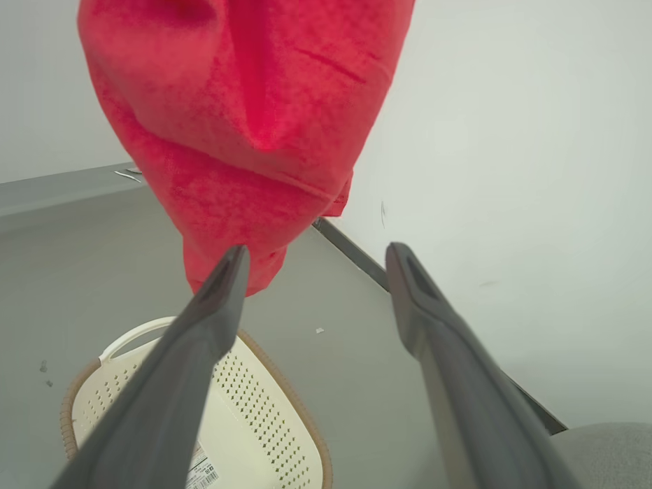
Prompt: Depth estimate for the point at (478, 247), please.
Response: around 0.673 m

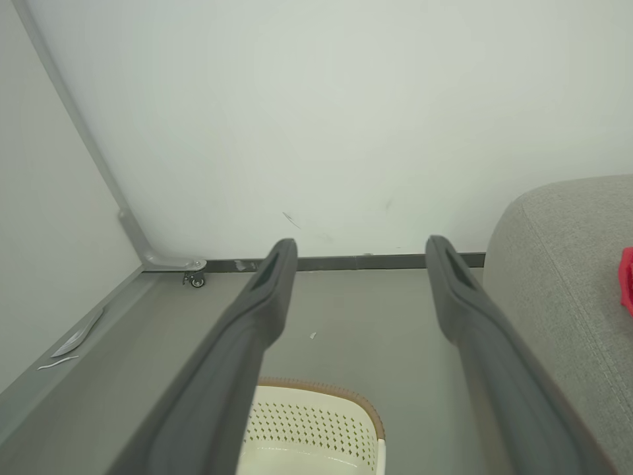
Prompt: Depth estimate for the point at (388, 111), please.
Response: around 0.640 m

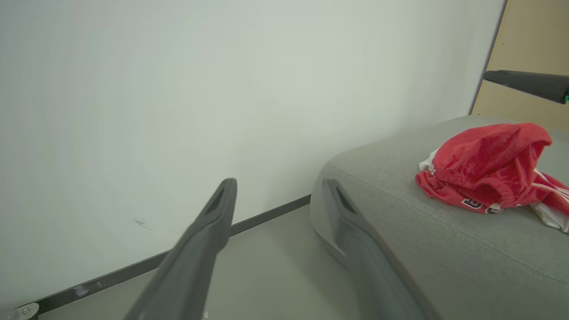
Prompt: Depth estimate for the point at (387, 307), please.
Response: around 0.055 m

